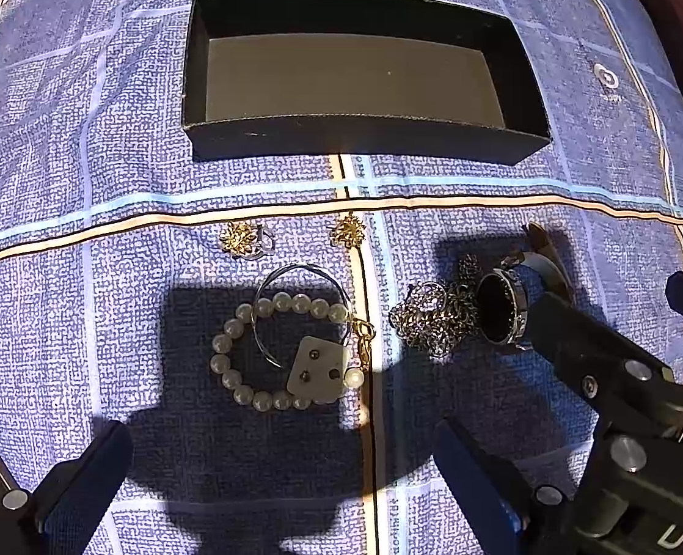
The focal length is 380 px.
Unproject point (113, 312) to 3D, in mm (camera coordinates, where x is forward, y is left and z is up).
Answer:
(174, 122, -17)

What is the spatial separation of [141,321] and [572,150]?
31.0cm

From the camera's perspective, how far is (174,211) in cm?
18.7

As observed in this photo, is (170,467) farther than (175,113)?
No

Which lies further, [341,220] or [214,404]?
[341,220]

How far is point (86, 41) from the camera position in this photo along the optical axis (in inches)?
7.37

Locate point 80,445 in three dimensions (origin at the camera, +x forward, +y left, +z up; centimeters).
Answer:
(15.8, 14.4, -9.4)

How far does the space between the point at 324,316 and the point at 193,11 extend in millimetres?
186

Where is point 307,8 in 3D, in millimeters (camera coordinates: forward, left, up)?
(186, 13, 166)

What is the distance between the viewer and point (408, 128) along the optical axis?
0.586 feet

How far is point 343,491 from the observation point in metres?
0.175

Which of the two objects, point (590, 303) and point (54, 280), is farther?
point (590, 303)

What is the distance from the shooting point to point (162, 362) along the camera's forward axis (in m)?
0.173

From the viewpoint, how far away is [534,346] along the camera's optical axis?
0.358 ft

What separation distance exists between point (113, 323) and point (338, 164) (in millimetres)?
152

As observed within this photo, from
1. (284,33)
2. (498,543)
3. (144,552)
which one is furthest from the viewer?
(284,33)

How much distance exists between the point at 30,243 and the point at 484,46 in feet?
1.094

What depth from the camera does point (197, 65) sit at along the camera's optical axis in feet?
0.581

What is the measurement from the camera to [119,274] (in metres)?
0.178

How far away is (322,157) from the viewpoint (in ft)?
0.680

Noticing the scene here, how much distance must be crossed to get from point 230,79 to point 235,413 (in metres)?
0.194

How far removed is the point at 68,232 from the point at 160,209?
2.48 inches

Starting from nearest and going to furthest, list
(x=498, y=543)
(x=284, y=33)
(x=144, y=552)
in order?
(x=498, y=543), (x=144, y=552), (x=284, y=33)
